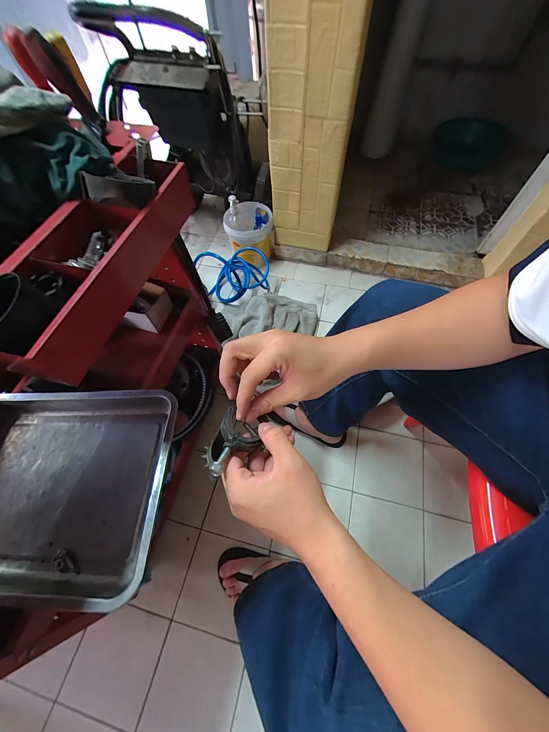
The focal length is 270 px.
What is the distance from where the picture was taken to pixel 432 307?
33.0cm

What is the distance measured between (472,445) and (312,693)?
365mm

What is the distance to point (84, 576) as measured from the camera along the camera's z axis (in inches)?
14.59

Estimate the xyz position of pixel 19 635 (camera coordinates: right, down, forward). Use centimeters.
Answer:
(-33.5, 35.3, 35.4)

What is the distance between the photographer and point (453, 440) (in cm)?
44.0

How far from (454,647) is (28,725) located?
0.94 meters

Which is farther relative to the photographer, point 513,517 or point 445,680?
point 513,517

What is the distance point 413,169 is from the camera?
136.7 cm

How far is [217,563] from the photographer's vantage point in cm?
71.6

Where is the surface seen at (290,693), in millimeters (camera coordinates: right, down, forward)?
(19, 375, 309)

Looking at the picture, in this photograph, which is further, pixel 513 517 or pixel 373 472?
pixel 373 472

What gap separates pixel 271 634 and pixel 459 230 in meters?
1.51

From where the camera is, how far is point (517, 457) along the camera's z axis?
0.37m

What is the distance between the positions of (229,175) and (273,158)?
26.5 cm

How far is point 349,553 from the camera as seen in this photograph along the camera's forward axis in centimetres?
22.7

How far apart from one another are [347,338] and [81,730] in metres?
0.98

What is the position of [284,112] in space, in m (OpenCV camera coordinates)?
(0.027, -0.687, 0.731)

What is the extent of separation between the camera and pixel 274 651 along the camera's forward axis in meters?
0.39

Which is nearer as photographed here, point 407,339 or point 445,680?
point 445,680

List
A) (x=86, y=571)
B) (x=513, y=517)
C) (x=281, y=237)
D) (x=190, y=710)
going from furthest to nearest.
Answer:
(x=281, y=237), (x=190, y=710), (x=513, y=517), (x=86, y=571)

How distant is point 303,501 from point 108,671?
802 millimetres

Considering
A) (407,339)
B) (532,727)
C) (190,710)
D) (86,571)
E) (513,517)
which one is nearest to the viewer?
(532,727)

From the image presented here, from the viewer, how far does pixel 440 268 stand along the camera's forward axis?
1061 mm
